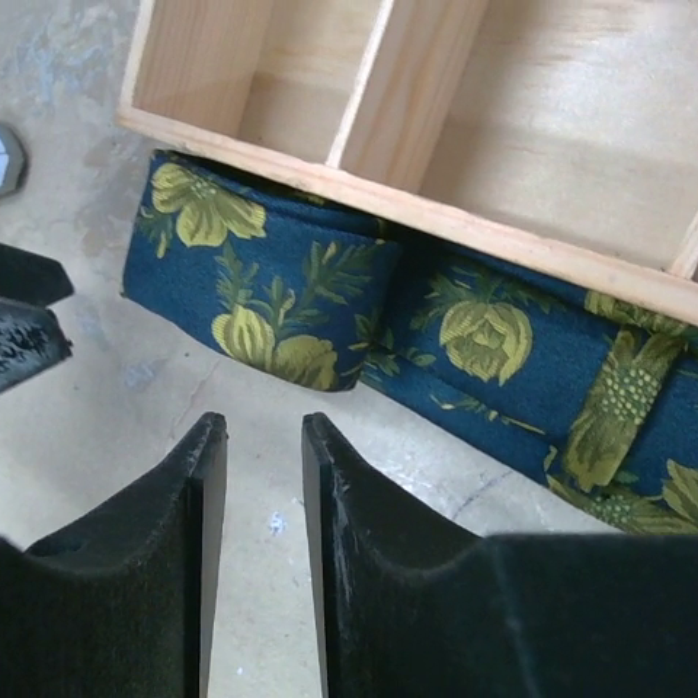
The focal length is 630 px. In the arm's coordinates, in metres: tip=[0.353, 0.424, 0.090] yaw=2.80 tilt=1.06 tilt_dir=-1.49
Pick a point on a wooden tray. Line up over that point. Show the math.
Wooden tray: at (623, 141)
Where the gripper would land: (387, 410)
Offset right in the image ≈ 0.069 m
Offset up in the image ≈ 0.071 m
Image right, in the arm's axes = (cos(yaw), sin(yaw)) = (cos(2.80), sin(2.80)) = (-0.942, 0.335)
Image up, in the arm's axes = (-sin(yaw), cos(yaw)) = (-0.335, -0.942)
Move = offset right · image right + offset up · image up = 0.069 · (-0.942, 0.335) + 0.071 · (-0.335, -0.942) = (-0.089, -0.044) m
Goal = tip + move = (0.353, 0.424) + (-0.089, -0.044) = (0.264, 0.380) m
Distance to move = √((-0.089)² + (-0.044)²) = 0.099 m
Lined up to begin with (within 0.02 m)? 0.099 ≥ 0.02, so no
